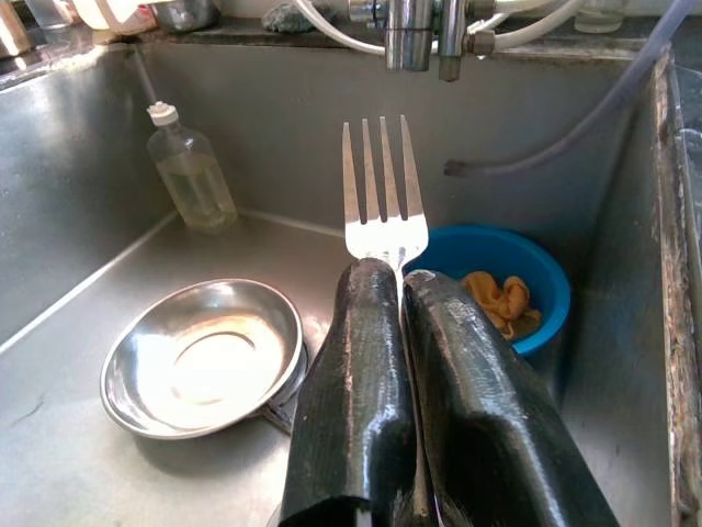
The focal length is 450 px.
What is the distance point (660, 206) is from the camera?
0.160m

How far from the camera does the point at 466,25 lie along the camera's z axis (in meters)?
0.195

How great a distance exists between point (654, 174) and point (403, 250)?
0.448 ft

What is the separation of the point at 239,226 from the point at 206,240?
4.6 cm

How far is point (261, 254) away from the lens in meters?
0.540

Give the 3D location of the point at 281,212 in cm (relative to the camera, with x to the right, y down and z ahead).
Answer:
(-8.9, -6.2, 57.4)

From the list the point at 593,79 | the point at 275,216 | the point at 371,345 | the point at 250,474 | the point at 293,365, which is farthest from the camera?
the point at 275,216

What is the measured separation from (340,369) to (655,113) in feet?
0.786

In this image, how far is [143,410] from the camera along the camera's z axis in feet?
1.258

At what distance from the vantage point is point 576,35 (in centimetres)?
30.6

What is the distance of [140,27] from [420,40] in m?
0.424

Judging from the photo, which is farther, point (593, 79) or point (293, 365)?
point (293, 365)

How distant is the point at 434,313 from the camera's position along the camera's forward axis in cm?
7.3

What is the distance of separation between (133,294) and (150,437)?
21.2 cm

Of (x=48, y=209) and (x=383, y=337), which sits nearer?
(x=383, y=337)

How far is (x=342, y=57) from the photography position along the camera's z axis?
392 millimetres

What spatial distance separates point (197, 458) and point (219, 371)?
0.271ft

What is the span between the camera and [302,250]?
0.535 metres

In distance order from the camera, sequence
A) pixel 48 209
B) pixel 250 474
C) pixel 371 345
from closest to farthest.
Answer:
pixel 371 345
pixel 250 474
pixel 48 209

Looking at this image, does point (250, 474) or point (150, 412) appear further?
point (150, 412)

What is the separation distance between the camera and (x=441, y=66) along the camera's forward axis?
208mm

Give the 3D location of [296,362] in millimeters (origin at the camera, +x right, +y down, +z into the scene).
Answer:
(-47, 92, 389)

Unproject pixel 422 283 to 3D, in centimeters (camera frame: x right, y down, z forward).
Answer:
(1.4, 0.5, 8.4)
